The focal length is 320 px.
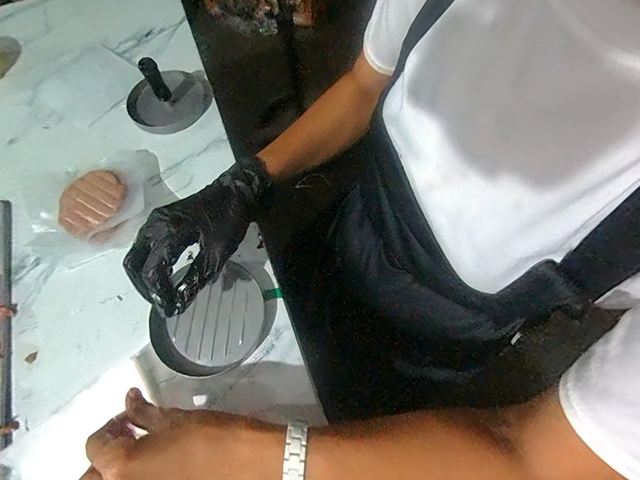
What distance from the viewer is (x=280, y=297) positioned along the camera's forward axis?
343mm

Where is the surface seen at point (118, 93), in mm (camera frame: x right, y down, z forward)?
(-308, -223, 459)

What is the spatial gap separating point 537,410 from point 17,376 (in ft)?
1.523

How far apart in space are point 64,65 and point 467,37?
596 mm

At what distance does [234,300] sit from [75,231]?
0.645ft

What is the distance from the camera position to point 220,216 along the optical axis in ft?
0.915

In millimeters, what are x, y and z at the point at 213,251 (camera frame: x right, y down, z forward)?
(-94, 10, 274)

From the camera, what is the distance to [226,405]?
30.7 cm

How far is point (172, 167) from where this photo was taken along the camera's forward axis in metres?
0.410

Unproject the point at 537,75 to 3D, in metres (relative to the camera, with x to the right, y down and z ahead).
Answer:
(0.112, -0.085, 0.169)

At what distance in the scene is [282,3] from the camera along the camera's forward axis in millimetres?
451

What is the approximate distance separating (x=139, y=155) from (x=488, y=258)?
0.426m

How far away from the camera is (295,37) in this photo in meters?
0.487

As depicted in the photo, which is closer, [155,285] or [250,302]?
[155,285]

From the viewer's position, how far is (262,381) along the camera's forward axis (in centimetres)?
31.4

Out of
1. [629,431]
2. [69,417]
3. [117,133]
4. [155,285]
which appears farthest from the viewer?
[117,133]

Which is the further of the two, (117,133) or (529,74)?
(117,133)

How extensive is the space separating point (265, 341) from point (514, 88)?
290mm

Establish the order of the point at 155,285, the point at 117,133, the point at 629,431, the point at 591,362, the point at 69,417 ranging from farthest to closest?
the point at 117,133 → the point at 69,417 → the point at 155,285 → the point at 591,362 → the point at 629,431

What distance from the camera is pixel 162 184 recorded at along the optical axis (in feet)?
1.303

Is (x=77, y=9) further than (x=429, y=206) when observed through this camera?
Yes

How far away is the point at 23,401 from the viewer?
11.84 inches

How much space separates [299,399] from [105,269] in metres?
0.260
